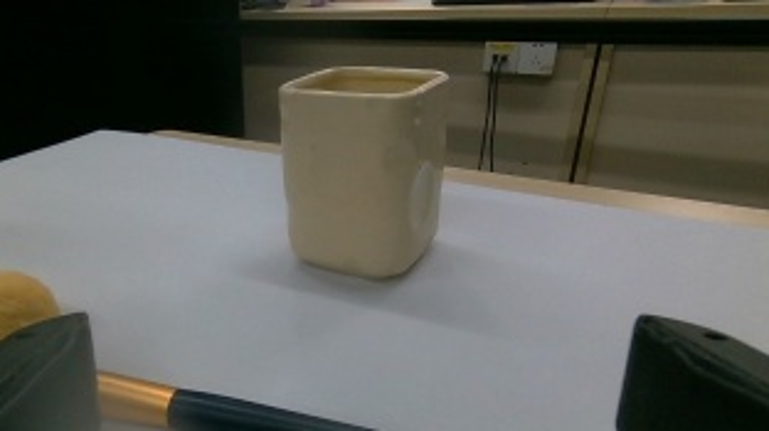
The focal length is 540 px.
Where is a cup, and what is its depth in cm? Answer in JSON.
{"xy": [361, 114], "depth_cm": 27.0}
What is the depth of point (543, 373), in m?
0.242
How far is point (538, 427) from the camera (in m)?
0.214
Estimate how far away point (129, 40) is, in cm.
130.4
